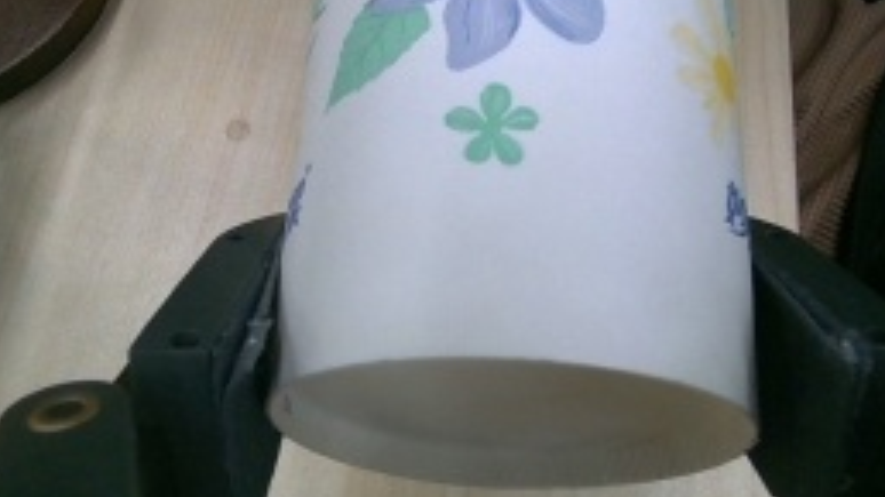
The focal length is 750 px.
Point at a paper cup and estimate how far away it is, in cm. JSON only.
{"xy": [516, 282], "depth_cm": 5.9}
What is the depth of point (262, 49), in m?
0.199
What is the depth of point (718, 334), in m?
0.064
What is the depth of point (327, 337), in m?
0.063
